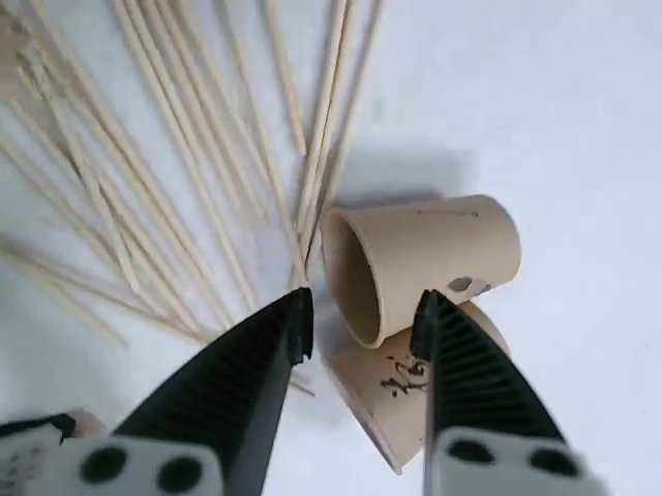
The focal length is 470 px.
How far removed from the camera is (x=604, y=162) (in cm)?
29.3

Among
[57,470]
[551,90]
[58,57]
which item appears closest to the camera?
[57,470]

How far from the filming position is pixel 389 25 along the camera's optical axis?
0.25 metres

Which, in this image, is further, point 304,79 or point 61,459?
point 304,79

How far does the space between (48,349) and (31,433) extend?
44 millimetres

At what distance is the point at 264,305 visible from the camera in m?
0.27

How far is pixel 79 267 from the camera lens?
0.24m

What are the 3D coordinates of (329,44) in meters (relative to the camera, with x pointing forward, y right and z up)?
(0.247, -0.006, 0.108)

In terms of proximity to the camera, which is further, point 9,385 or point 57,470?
point 9,385

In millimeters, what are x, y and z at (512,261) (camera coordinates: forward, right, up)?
(239, 88, -7)

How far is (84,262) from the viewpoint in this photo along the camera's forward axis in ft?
0.80

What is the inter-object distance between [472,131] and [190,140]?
0.517 ft

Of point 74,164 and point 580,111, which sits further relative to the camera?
point 580,111

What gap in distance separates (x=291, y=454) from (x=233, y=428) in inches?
9.02

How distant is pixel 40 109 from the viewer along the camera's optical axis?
22.5 centimetres

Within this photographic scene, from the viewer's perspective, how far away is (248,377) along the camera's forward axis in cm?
10.0

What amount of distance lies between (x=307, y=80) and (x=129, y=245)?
0.422 feet

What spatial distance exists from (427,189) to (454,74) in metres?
0.07

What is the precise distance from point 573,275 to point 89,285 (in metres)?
0.29

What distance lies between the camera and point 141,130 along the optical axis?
237 millimetres

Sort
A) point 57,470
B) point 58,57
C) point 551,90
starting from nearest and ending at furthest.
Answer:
point 57,470 < point 58,57 < point 551,90

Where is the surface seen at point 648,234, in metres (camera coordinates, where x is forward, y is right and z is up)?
(0.310, 0.203, 0.010)

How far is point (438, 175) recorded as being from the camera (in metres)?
0.27
